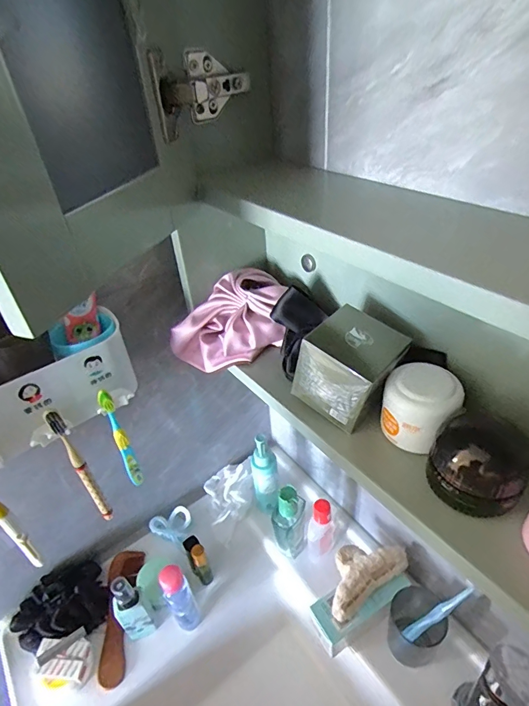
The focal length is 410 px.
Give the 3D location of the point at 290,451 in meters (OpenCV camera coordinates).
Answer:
(0.046, 0.172, 0.723)

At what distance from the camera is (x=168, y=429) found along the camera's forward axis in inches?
23.74

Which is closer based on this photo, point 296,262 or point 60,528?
point 296,262

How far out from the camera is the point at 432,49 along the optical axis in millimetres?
281

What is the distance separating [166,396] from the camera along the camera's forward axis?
0.571m

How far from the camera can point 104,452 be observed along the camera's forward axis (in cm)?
55.0

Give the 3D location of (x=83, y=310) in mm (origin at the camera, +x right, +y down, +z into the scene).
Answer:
(-188, -44, 432)

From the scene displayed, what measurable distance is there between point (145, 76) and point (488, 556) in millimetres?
434

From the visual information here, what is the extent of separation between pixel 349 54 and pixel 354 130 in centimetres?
5.5

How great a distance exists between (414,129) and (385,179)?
0.152 ft

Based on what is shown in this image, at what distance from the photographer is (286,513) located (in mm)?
554

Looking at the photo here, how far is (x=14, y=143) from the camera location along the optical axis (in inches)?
9.83

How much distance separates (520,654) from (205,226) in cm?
53.4

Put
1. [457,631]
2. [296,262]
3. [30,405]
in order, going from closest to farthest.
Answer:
1. [30,405]
2. [296,262]
3. [457,631]

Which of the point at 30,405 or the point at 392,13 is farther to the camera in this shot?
the point at 30,405

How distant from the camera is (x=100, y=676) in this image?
1.671 feet

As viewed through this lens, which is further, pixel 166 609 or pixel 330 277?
pixel 166 609

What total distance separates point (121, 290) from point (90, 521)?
0.350m

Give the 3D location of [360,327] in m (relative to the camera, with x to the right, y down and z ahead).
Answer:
(0.084, -0.022, 0.359)

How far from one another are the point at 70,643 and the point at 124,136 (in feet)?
2.063

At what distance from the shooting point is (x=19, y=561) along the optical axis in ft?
1.855

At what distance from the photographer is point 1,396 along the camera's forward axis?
0.363 m

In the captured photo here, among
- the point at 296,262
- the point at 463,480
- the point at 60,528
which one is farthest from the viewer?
the point at 60,528
